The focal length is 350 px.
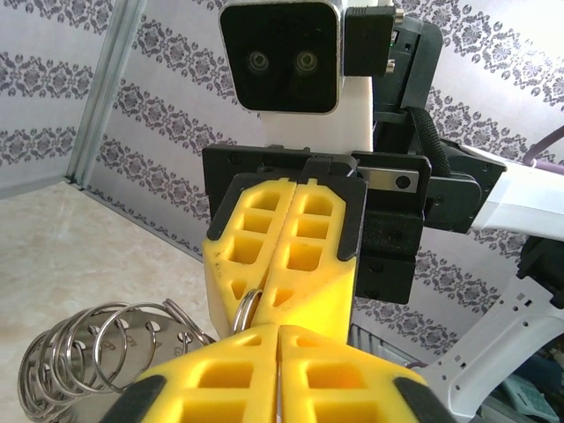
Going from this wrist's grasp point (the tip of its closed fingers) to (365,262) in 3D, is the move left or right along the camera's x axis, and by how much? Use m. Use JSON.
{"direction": "right", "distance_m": 0.040}

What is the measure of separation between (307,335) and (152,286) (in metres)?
0.564

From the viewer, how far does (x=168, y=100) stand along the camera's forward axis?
2.405ft

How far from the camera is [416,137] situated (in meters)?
0.221

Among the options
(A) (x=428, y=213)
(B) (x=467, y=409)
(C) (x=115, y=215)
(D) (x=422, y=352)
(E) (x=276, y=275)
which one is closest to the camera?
(E) (x=276, y=275)

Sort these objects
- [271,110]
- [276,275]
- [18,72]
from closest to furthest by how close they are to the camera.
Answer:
[276,275]
[271,110]
[18,72]

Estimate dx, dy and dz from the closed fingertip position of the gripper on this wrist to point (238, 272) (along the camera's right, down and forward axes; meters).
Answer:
(-0.012, -0.016, 0.012)

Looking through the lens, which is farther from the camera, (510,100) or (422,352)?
(422,352)

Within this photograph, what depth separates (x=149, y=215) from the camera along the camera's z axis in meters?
0.821

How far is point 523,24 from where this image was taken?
1.891ft

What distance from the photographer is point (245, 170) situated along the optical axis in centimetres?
15.9

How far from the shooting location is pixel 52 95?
64.4 cm

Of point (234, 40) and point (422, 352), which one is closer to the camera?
point (234, 40)

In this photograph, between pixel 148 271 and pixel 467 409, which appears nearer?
pixel 467 409

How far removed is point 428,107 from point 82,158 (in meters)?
0.743

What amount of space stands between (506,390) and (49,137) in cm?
118.0

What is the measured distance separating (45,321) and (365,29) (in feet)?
1.652

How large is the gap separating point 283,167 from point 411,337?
75.9 centimetres

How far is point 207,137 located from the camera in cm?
74.4

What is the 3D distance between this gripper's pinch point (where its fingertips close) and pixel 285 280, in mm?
17

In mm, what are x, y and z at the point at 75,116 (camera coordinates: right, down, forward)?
(-425, -207, 727)

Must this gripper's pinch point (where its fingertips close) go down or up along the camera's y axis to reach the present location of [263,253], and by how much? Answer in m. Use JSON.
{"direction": "up", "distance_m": 0.022}

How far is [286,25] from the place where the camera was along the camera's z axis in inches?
4.56

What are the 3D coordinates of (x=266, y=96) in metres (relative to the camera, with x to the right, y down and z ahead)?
(-0.004, -0.047, 0.137)

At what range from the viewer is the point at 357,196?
0.408ft

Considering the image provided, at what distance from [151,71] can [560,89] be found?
2.522 ft

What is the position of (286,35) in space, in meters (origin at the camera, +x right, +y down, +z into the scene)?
(0.004, -0.061, 0.118)
